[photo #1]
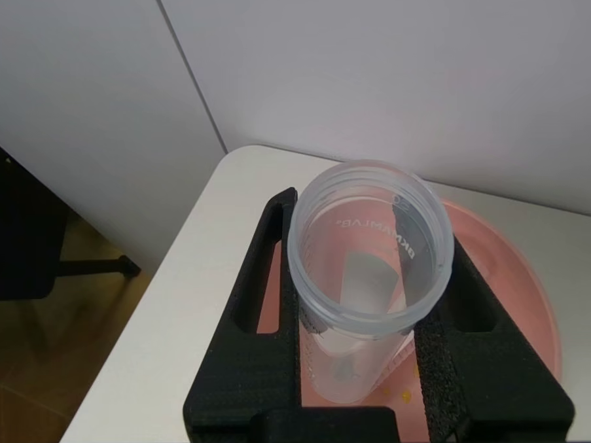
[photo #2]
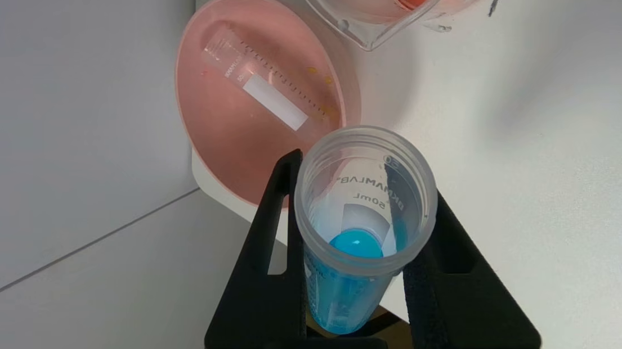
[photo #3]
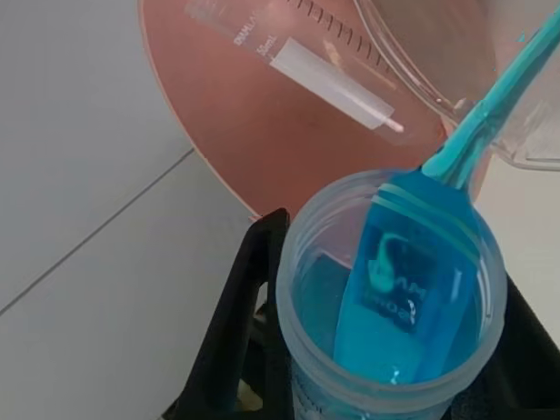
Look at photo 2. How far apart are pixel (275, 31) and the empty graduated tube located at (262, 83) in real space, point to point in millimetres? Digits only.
41

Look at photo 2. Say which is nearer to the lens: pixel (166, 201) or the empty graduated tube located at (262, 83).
empty graduated tube located at (262, 83)

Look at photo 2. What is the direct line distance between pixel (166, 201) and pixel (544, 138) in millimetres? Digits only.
378

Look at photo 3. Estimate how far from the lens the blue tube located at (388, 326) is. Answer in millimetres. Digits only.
87

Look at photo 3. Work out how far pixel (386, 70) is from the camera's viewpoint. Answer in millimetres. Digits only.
233

